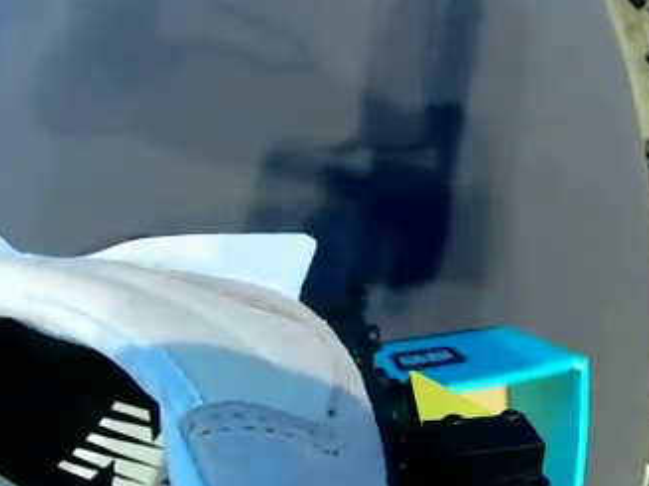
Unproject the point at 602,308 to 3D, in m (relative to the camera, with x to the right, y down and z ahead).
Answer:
(0.319, 0.083, 0.407)

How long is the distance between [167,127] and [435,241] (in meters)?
0.294

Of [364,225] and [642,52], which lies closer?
[364,225]

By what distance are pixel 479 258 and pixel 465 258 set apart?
0.015 m

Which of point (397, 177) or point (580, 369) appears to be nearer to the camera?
point (580, 369)

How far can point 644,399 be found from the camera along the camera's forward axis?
0.409m

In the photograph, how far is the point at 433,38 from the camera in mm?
407

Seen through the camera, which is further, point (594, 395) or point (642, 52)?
point (642, 52)

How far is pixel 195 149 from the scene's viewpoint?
1.307 ft

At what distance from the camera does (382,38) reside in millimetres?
406

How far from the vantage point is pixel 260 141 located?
1.312ft

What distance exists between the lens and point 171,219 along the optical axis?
397 mm

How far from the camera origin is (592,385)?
406mm

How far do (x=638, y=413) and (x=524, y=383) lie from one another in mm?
239

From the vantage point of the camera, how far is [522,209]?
406 mm

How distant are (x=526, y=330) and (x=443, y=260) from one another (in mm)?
123

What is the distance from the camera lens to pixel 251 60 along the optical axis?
401 millimetres

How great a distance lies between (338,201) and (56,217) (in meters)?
0.310

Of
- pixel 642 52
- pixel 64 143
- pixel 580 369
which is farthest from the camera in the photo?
pixel 642 52

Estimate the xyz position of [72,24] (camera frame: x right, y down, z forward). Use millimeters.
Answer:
(-320, -256, 396)

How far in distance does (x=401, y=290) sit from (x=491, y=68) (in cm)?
26.2

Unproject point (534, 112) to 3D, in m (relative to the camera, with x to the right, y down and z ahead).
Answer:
(0.233, -0.145, 0.409)

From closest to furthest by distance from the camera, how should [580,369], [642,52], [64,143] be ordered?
[580,369], [64,143], [642,52]
